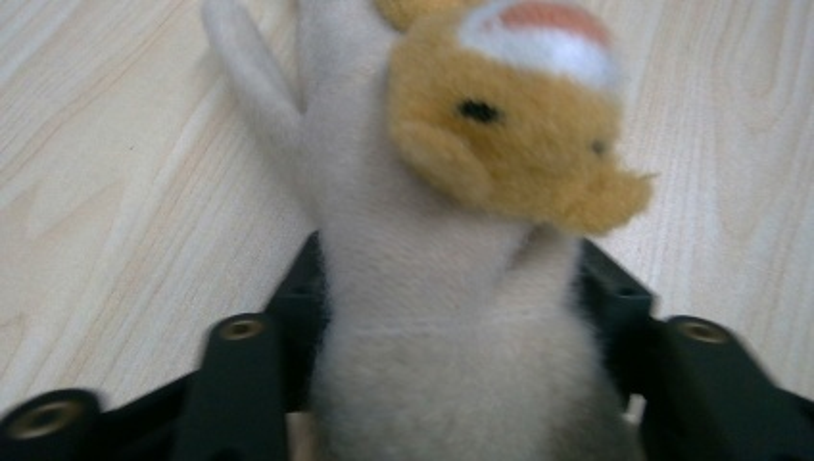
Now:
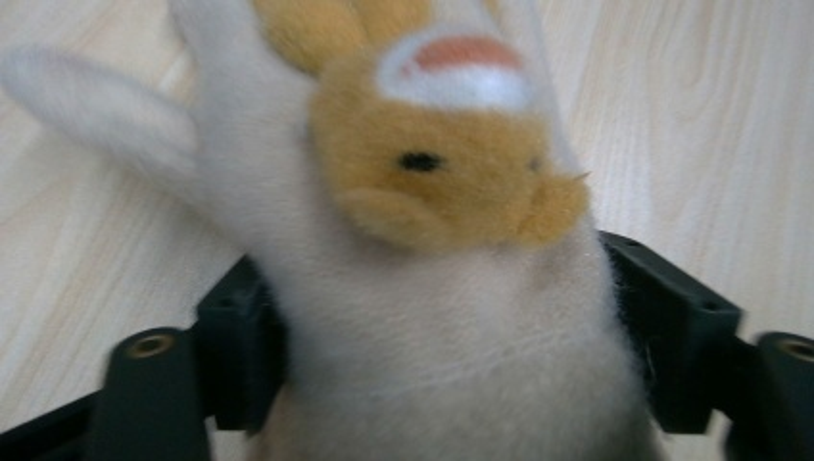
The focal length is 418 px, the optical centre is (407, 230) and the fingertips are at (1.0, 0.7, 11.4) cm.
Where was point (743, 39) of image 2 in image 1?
out of view
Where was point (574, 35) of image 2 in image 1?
[632, 42]
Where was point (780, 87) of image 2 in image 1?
out of view
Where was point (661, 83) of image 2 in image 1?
[728, 92]
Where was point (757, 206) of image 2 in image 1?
out of view
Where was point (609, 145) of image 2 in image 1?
[670, 157]
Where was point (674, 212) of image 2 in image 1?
[746, 231]
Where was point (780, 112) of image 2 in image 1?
out of view
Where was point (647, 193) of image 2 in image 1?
[714, 209]
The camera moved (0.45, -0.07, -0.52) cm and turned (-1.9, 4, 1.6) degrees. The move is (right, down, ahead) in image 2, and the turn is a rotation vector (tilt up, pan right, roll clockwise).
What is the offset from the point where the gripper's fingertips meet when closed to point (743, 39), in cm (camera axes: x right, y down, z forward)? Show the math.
Same point in image 1: out of view, so can't triangulate
Depth by eye ≈ 14.9 cm
Right of the camera ≈ 12.1 cm
Down from the camera ≈ -6.9 cm
From the fingertips = (right, down, depth) - fingertips = (12.1, -6.9, 14.9) - (1.0, 0.7, 11.4) = (11.1, -7.6, 3.5) cm
If I closed now, would that point be between the fingertips? no
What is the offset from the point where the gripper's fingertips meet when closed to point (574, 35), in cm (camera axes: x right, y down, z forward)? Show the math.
Same point in image 1: (632, 42)
Lens distortion: small
Without the rotation = (632, 42) rotated by (1.9, -4, -1.6) degrees = (593, 26)
Parallax in x = 593 - 574 = 19 px
Pixels from centre = 593 - 407 = 186 px
Depth = (focal length · move right - pixels from centre · move ahead) / parallax = (418 · 0.45 - 186 · (-0.52)) / 19 = (188.1 - (-96.72)) / 19 = 284.82 / 19 = 15.0 cm
Right of the camera = (x - centre x) · depth / focal length = (574 - 407) · 15.0 / 418 = 6.0 cm
Down from the camera = (y - centre y) · depth / focal length = (35 - 230) · 15.0 / 418 = -7.0 cm
From the fingertips = (right, down, depth) - fingertips = (6.0, -7.0, 15.0) - (1.0, 0.7, 11.4) = (5.0, -7.7, 3.6) cm
If I closed now, would that point be between the fingertips? no
